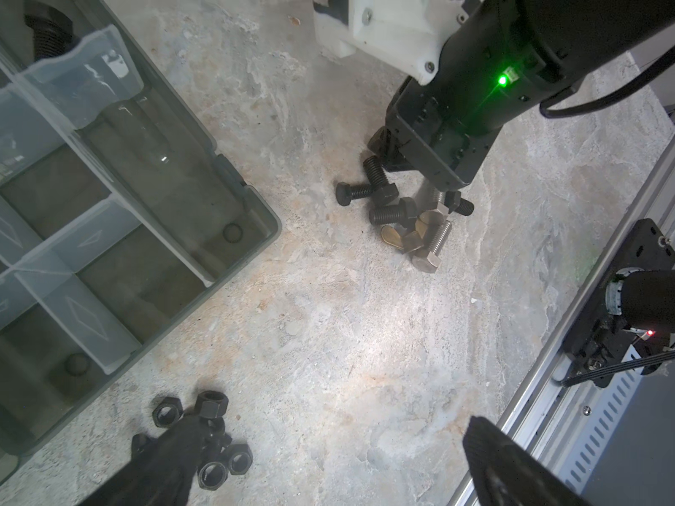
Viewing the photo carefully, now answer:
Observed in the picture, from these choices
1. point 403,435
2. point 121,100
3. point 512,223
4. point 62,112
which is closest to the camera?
point 62,112

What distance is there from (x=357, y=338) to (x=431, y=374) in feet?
0.28

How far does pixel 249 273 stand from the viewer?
0.772ft

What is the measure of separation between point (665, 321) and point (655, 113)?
11.21 inches

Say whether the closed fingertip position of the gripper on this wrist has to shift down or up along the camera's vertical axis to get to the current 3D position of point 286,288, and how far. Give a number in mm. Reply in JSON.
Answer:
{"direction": "up", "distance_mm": 26}

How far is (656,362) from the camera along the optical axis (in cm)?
31.7

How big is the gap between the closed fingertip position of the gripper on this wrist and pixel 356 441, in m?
0.19

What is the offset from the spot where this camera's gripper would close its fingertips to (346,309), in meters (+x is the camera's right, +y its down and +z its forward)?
(0.010, -0.006, 0.166)

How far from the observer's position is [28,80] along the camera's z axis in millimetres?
156

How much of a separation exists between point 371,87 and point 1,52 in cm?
27.9

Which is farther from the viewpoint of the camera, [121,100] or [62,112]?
[121,100]

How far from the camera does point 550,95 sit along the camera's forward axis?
6.02 inches

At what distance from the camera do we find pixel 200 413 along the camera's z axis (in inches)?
7.76

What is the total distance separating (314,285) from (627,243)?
0.40 meters

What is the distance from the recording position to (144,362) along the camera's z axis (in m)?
0.21

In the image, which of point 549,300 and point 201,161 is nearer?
point 201,161

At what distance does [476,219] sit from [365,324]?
162 mm

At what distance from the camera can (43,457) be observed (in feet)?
0.61

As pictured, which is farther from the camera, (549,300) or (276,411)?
(549,300)

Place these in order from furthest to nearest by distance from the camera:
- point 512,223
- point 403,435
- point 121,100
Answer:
point 512,223, point 403,435, point 121,100

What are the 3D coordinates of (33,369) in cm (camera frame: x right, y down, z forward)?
(-21.1, 7.5, 18.8)

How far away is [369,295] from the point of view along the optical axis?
26.5cm

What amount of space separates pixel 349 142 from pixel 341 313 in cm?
15.0

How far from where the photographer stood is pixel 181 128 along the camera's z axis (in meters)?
0.23

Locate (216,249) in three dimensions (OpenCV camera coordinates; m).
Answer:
(-0.098, -0.002, 0.227)

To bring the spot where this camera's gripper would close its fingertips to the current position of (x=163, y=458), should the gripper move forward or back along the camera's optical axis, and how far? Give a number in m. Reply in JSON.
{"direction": "back", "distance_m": 0.021}

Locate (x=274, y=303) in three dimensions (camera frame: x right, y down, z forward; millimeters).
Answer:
(-54, 41, 239)
